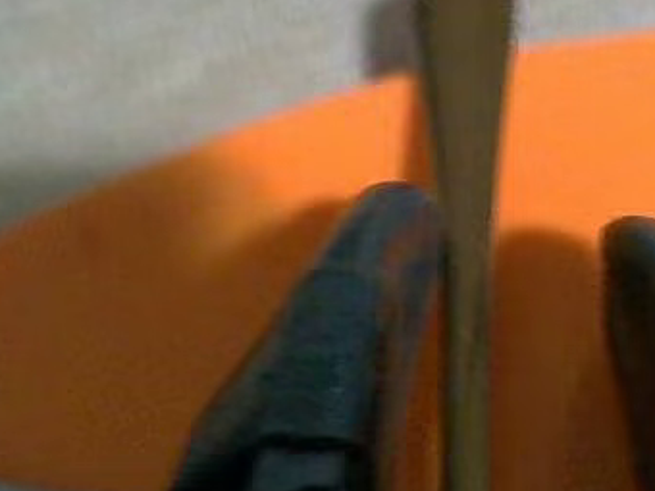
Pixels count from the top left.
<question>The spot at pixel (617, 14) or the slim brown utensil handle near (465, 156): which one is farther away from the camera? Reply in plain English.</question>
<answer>The spot at pixel (617, 14) is further away.</answer>
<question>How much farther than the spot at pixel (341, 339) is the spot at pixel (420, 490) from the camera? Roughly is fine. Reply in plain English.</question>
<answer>29 mm more distance.</answer>
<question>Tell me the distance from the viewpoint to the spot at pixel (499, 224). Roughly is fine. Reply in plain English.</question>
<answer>Roughly 114 mm from the viewpoint.</answer>
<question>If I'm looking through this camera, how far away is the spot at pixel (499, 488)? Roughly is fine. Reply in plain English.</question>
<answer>It's 92 mm away.</answer>
